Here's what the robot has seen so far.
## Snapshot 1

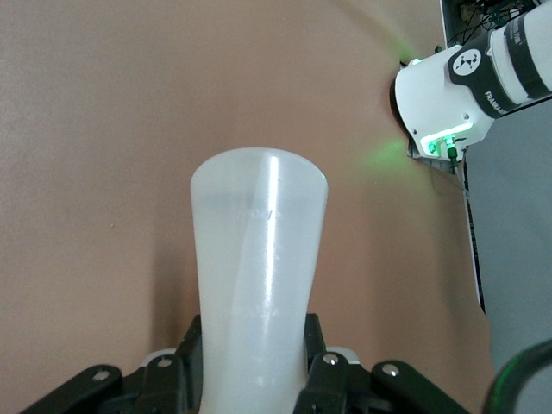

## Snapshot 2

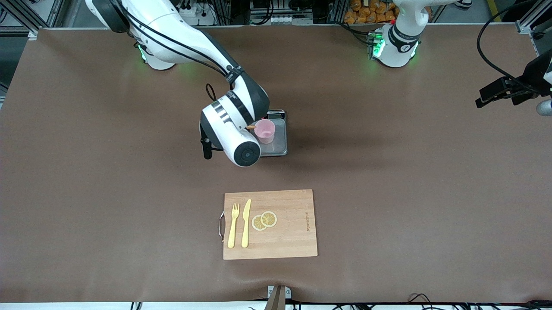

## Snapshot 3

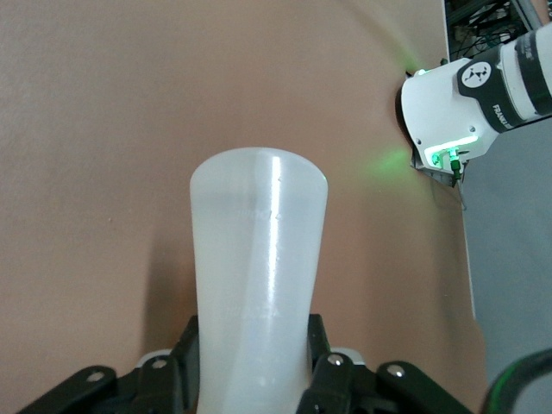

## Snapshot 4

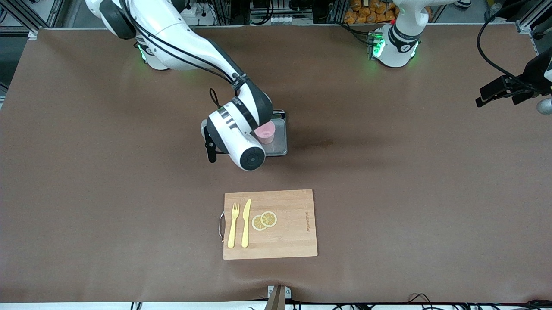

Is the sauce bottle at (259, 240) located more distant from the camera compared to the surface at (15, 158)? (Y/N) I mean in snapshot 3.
N
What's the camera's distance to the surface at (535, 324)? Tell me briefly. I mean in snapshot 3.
Roughly 998 millimeters from the viewpoint.
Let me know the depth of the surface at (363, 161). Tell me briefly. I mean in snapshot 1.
Depth: 473 millimeters.
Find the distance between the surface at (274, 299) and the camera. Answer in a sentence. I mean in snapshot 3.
Its depth is about 134 millimeters.
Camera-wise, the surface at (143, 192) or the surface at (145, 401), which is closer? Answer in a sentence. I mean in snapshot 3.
That would be the surface at (145, 401).
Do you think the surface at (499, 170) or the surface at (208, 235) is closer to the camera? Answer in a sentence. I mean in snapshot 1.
It looks like the surface at (208, 235) is nearer.
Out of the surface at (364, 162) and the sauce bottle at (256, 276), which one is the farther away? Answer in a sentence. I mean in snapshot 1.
The surface at (364, 162) is the farther one.
